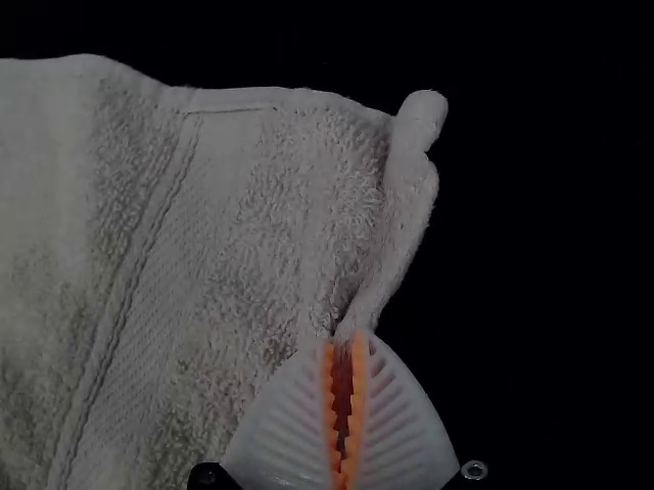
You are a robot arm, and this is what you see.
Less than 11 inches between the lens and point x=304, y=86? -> yes
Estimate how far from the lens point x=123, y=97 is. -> 6.1 inches, roughly.
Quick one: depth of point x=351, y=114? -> Maybe 5.6 inches.
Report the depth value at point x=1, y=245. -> It's about 5.6 inches away.
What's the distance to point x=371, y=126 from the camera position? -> Looks like 5.5 inches.
